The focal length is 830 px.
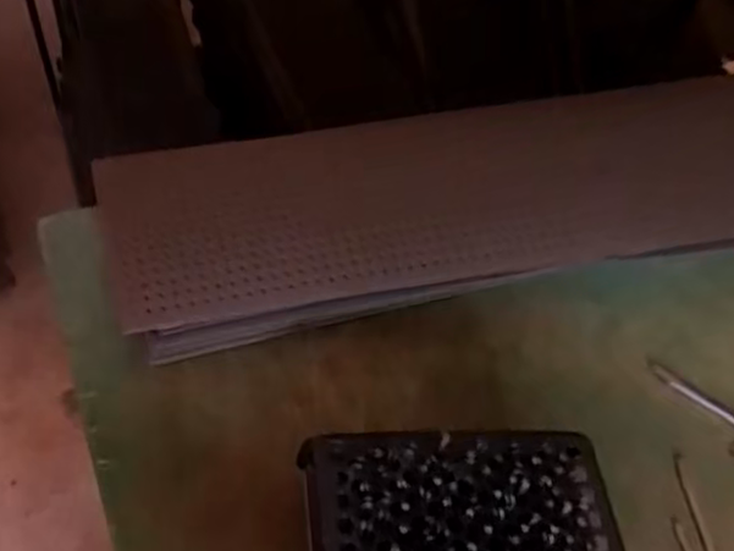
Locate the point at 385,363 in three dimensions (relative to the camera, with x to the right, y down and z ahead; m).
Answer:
(0.010, 0.056, 0.529)

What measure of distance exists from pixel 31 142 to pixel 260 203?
0.957 metres

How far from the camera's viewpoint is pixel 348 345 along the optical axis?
52.9 centimetres

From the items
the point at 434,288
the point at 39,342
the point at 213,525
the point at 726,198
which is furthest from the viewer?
the point at 39,342

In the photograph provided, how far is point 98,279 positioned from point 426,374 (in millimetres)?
217

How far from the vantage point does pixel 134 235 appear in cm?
52.7

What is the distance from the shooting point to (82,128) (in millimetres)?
1353

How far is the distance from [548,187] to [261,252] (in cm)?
20.2

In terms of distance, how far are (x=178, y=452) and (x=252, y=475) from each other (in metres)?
0.043

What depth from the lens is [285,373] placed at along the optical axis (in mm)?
509

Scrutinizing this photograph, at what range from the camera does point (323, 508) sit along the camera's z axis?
1.290 feet

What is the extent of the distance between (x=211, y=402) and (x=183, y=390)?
1.9 cm

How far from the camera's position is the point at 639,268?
2.032 ft

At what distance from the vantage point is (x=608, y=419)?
538 mm

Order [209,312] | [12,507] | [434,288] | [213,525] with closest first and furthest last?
[213,525], [209,312], [434,288], [12,507]

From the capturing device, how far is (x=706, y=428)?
548mm

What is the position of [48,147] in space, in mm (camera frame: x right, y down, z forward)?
(-524, -210, 1324)

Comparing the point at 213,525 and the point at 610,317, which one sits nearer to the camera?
the point at 213,525

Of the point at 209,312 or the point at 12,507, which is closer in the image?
the point at 209,312

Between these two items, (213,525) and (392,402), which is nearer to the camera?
(213,525)

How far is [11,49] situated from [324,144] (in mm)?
1035

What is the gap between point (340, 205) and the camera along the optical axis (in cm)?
54.5

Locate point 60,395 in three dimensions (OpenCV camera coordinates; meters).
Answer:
(-0.417, 0.162, 1.087)
